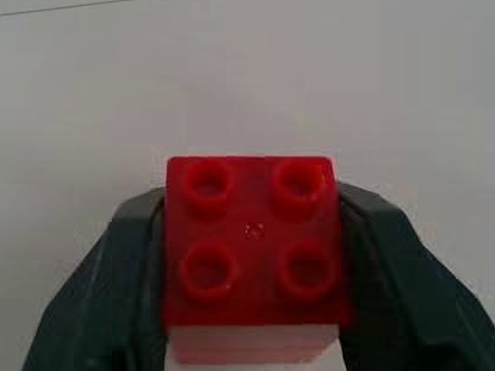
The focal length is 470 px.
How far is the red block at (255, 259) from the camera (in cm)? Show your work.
Real size ≈ 2.8 cm
Edges: (166, 259), (340, 259)
Size in pixels = 340 - 166 = 174 px
Distance from the camera = focal length × real size / size in pixels = 470 × 2.8 / 174 = 7.6 cm
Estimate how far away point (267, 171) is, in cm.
8.2
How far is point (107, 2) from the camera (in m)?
0.179
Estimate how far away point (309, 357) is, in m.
0.084
